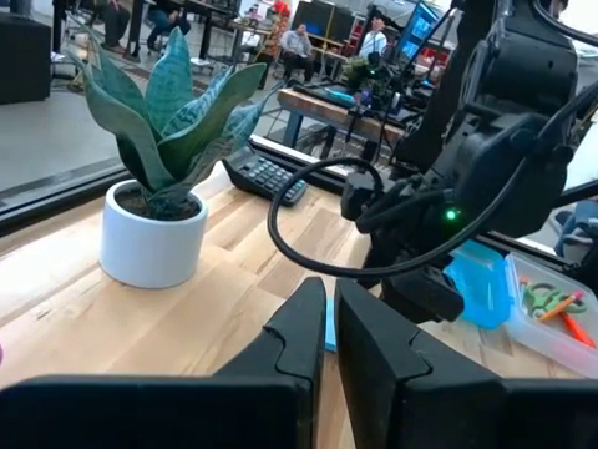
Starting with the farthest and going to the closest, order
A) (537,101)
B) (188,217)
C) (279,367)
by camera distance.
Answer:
(188,217) → (537,101) → (279,367)

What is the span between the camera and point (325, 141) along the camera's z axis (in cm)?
273.1

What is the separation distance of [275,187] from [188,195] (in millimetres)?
279

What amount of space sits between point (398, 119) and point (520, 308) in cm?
141.1

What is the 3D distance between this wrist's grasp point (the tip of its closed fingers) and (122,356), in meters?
0.268

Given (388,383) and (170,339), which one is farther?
(170,339)

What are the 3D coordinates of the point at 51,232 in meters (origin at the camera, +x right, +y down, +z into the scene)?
(-0.262, 0.009, 0.424)

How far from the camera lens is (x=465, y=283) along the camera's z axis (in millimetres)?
598

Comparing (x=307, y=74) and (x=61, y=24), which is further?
(x=307, y=74)

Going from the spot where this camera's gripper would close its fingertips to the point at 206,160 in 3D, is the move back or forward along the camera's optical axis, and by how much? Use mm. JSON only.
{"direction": "forward", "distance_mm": 240}

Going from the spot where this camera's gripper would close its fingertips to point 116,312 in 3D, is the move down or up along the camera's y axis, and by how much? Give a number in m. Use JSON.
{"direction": "down", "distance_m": 0.057}

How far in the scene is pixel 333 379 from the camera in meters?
0.362

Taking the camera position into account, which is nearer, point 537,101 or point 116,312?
point 537,101

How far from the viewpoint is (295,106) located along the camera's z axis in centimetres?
184.5

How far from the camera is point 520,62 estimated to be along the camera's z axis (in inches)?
12.20

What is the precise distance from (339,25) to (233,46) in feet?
3.914

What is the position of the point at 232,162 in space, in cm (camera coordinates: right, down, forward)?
(-11.4, -10.5, 69.3)

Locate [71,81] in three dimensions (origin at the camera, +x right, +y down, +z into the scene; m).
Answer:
(-2.058, -1.291, 3.636)

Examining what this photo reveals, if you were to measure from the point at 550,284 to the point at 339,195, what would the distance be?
0.392 meters

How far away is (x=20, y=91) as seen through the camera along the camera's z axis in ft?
9.334

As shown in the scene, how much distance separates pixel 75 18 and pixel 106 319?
173.19 inches

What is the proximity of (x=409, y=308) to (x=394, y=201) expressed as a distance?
0.091 m

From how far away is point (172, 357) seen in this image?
32.9cm

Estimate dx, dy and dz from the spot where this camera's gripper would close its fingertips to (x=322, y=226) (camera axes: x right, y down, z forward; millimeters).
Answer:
(26, -17, 535)

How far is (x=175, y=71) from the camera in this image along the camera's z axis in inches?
15.95

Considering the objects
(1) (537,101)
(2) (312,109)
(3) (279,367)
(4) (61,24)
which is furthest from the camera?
(4) (61,24)

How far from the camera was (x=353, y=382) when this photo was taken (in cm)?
8.4
